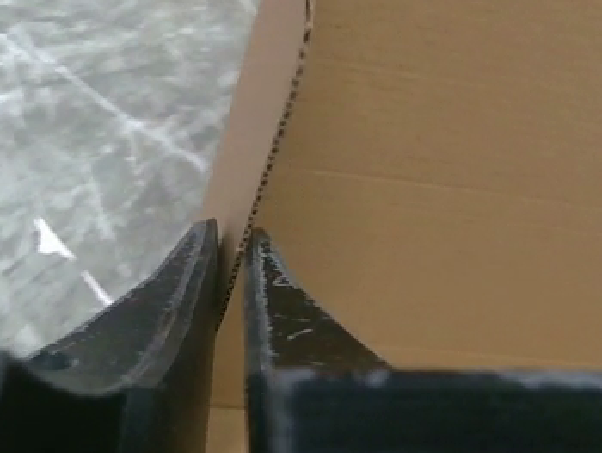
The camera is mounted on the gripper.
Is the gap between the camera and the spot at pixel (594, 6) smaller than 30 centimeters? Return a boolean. true
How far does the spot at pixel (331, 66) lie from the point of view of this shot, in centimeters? Along the camera's viewing axis, the spot at pixel (331, 66) is 16 centimeters out.
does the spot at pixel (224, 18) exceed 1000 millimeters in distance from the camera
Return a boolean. false
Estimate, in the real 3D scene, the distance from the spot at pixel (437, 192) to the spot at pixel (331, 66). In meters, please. Between the spot at pixel (437, 192) and the spot at pixel (331, 66), the distance is 0.06 meters.
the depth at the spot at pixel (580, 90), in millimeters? The depth of the spot at pixel (580, 90) is 176 millimeters.
